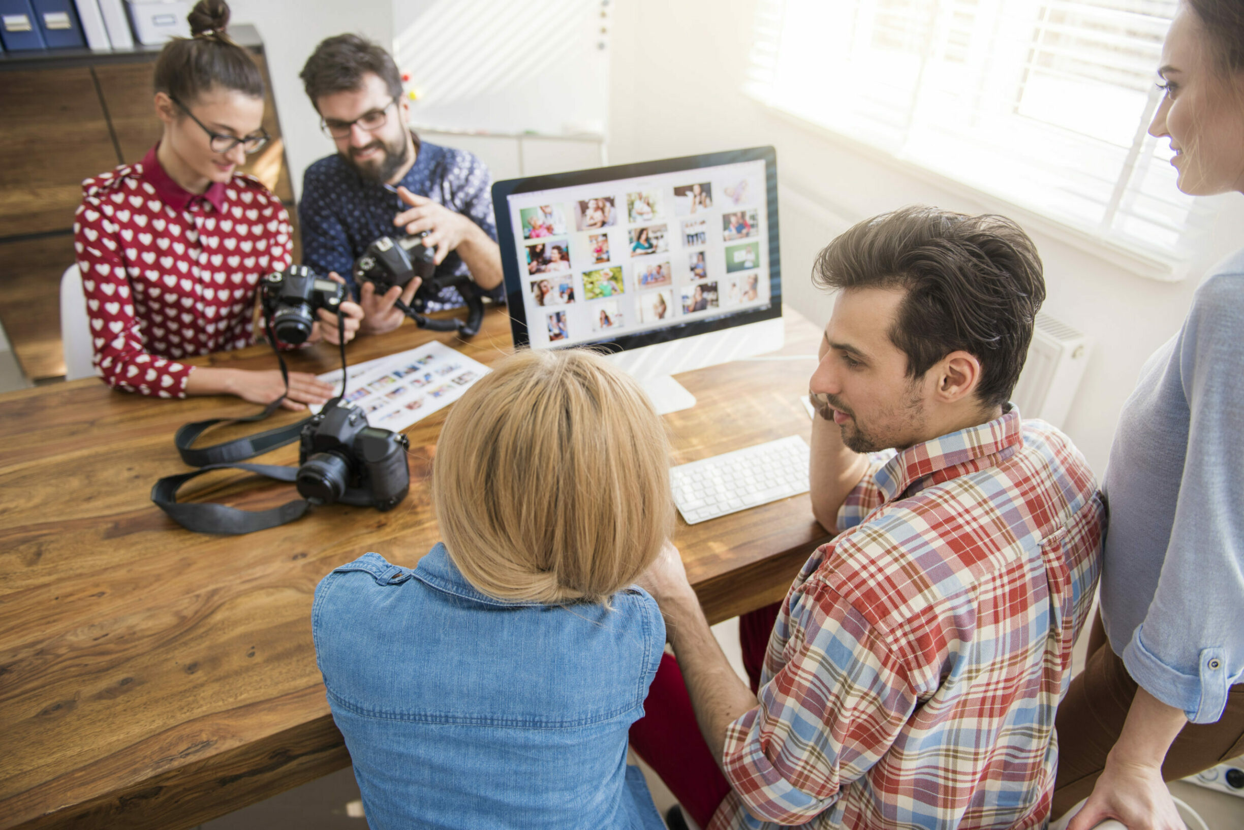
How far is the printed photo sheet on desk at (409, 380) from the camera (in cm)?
148.6
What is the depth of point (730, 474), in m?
1.258
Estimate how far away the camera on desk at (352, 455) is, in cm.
115.3
